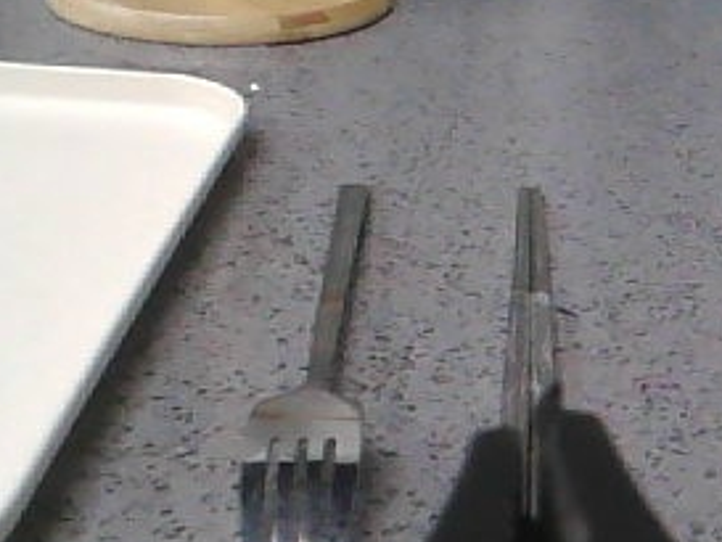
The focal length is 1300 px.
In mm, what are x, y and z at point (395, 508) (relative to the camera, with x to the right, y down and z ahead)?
(7, 48, 271)

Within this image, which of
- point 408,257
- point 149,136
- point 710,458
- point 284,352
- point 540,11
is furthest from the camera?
point 540,11

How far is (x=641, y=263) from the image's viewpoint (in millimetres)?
365

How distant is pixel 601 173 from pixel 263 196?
111 mm

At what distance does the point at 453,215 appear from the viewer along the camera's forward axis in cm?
39.2

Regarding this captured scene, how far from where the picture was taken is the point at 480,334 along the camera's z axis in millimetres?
332

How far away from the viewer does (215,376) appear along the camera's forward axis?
0.32 metres

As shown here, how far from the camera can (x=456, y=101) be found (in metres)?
0.48

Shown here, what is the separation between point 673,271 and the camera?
362 millimetres

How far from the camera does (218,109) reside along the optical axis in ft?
1.45

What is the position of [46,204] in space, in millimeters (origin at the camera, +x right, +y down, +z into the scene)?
(-90, -20, 392)

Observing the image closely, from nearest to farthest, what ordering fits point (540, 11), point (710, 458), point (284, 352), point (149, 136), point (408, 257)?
point (710, 458) → point (284, 352) → point (408, 257) → point (149, 136) → point (540, 11)

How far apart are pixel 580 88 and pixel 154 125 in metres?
0.16

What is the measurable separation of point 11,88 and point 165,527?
0.777 feet

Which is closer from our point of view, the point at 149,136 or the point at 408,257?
the point at 408,257

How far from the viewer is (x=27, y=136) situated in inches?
17.11

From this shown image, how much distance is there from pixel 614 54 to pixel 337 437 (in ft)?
1.01

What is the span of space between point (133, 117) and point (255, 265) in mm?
110

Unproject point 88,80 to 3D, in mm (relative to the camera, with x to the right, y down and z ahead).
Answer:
(-92, -65, 455)

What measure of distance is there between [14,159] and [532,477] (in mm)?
342

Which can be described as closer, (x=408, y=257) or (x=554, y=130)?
(x=408, y=257)

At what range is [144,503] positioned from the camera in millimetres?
273

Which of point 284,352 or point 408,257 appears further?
point 408,257
